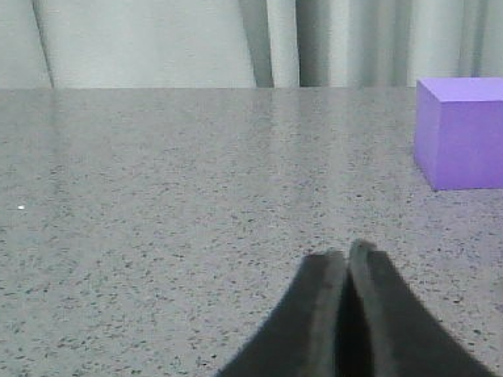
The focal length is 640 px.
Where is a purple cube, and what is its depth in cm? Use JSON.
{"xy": [472, 121], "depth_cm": 39.9}
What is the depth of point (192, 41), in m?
0.634
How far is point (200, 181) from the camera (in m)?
0.422
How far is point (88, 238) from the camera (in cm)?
34.7
